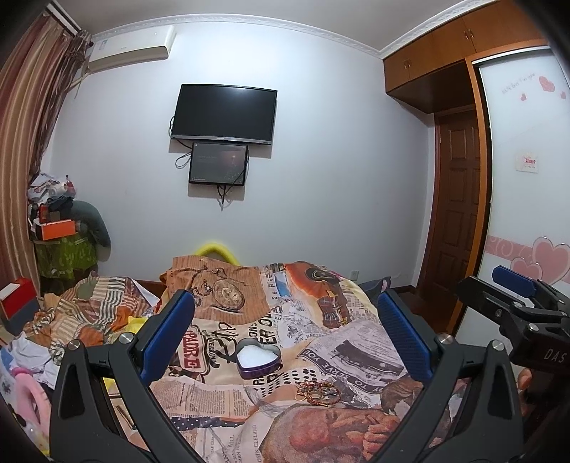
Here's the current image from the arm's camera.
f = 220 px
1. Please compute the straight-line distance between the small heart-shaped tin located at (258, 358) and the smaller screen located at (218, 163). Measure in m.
Estimated: 1.290 m.
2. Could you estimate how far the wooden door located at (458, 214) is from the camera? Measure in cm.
157.0 cm or so.
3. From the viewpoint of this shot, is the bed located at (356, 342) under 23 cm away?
no
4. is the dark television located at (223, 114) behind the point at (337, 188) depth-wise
no
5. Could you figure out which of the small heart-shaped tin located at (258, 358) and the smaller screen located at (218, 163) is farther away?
The smaller screen is further away.
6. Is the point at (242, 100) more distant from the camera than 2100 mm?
no
